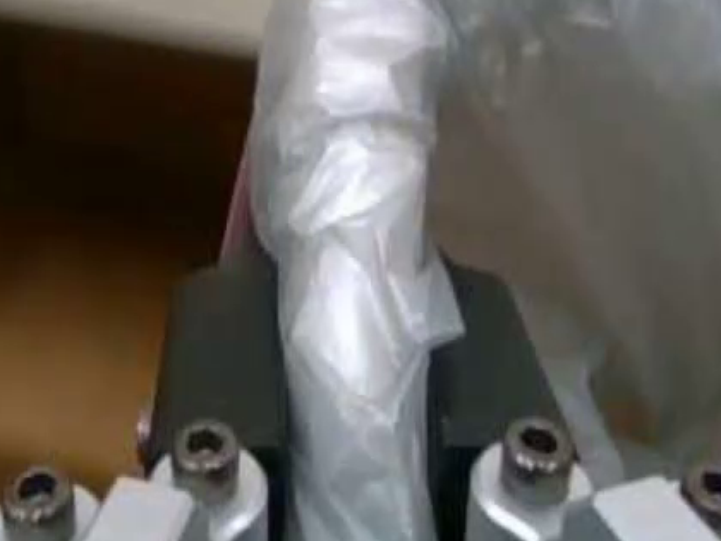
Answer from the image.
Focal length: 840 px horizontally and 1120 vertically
(1) Is distance camera to the garbage bag near x=627, y=90 smaller than 11 inches?
Options: Yes | No
Solution: Yes
(2) How far off is the point at x=514, y=81 from whoever took this picture?
Options: 12.3 inches | 2.9 inches | 6.0 inches | 25.1 inches
Solution: 6.0 inches
(3) In this picture, how far from the camera is the point at x=702, y=143?
Options: 11.8 inches | 6.7 inches
Solution: 6.7 inches
(4) The point at x=14, y=122 — depth?
Options: 92.3 inches | 40.6 inches | 27.0 inches | 61.3 inches
Solution: 27.0 inches
(5) need distance the point at x=514, y=81 to the garbage bag near x=627, y=90
Options: 0.2 inches | 0.5 inches | 0.1 inches | 0.9 inches
Solution: 0.9 inches
(6) I'm trying to figure out how much farther back the point at x=237, y=33 is than the point at x=280, y=339. Any idea?
Options: 40.0 inches | 10.0 inches | 20.0 inches
Solution: 10.0 inches
